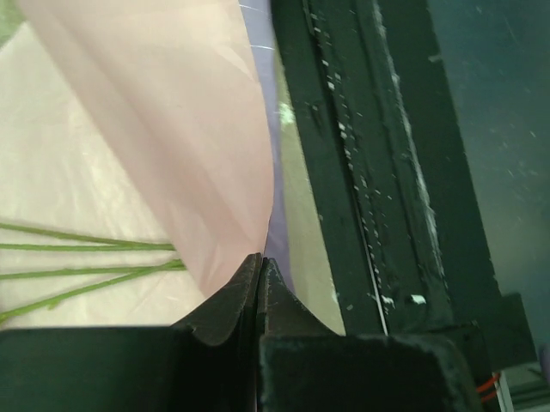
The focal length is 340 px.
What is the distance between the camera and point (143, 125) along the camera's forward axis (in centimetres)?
32.6

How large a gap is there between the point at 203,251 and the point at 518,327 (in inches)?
12.03

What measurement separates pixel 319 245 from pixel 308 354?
0.292 m

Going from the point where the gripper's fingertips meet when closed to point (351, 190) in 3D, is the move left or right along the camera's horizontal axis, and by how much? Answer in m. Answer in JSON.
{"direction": "right", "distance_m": 0.076}

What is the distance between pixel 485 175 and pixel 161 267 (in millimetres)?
320

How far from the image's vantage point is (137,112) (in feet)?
1.070

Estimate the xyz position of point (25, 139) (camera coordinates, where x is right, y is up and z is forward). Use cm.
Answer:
(-25.1, 6.8, 32.6)

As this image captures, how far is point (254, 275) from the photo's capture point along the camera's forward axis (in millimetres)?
118

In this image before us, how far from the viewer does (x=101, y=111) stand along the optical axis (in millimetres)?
327

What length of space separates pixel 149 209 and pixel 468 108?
1.053 feet

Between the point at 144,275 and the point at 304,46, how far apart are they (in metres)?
0.272

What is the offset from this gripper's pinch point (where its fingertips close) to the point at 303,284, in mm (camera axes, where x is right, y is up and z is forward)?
(30, -48, 171)

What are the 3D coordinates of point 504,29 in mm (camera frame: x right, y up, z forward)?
(216, 173, 319)

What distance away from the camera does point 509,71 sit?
31.7cm

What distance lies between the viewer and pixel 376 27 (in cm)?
32.1

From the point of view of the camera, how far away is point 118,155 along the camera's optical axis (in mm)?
325

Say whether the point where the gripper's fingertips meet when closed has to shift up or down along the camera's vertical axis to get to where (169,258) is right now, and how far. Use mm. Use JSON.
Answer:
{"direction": "down", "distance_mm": 24}

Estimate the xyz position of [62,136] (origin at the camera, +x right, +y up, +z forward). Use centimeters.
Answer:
(-21.4, 7.1, 32.5)

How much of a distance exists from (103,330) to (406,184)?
317 millimetres

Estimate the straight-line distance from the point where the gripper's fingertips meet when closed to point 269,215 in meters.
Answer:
0.175

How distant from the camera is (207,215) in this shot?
32.5 centimetres

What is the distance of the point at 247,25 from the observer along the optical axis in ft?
1.078
